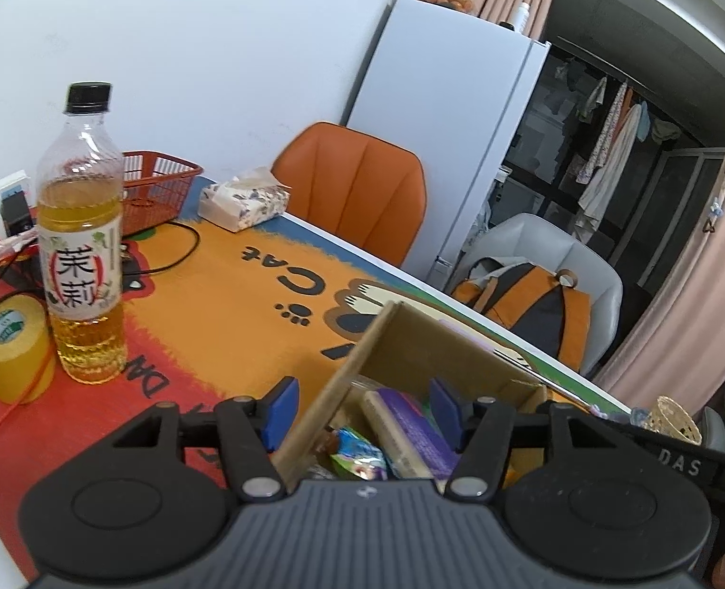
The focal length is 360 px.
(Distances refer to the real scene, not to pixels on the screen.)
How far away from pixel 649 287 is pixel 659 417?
2.110 m

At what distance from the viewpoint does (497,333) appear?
544 millimetres

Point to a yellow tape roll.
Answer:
(15,353)

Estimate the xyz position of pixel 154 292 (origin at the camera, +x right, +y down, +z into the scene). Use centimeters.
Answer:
(-22.8, -0.3, 34.0)

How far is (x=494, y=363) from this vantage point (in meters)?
0.278

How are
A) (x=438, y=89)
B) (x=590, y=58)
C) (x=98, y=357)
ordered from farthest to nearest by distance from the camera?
(x=590, y=58) > (x=438, y=89) > (x=98, y=357)

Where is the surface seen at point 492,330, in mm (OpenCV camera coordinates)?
(210, 57, 546)

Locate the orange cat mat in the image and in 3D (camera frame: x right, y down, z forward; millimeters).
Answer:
(217, 292), at (-166, -3, 383)

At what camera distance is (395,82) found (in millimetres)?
999

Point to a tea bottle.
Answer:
[79, 235]

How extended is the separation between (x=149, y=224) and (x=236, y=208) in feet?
0.435

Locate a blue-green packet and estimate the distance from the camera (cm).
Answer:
(360, 456), 21.2 cm

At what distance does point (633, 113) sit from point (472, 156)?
1904 millimetres

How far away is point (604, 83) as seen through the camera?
170.5 centimetres

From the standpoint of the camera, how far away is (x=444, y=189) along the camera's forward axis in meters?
1.083

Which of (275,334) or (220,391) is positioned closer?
(220,391)

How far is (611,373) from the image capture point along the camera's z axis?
4.665ft

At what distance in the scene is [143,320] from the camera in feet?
0.986

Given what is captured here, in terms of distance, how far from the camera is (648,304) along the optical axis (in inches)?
53.37

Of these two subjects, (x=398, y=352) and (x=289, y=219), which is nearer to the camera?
(x=398, y=352)

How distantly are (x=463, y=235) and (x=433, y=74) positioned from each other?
0.542 meters
